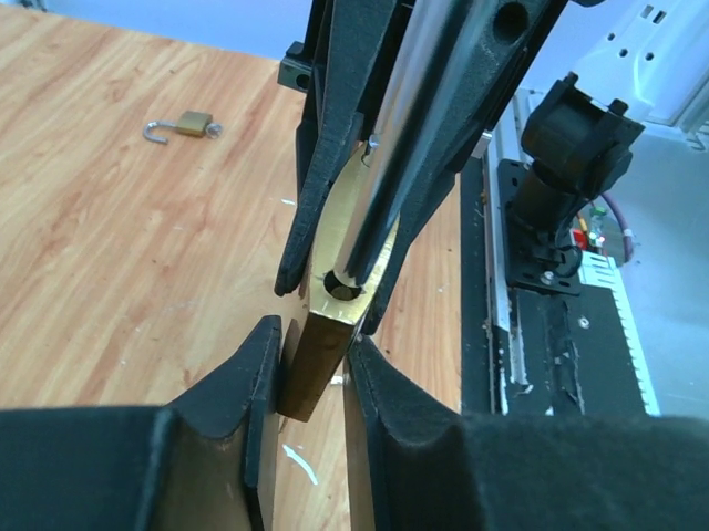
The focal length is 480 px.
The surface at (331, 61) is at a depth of 115 mm.
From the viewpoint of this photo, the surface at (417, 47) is 63 mm away.
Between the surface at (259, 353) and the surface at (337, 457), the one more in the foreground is the surface at (259, 353).
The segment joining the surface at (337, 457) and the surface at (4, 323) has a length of 270 mm.
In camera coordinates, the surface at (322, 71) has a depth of 152 mm.
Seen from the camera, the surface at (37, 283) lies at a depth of 372 mm.
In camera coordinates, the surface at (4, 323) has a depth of 344 mm.
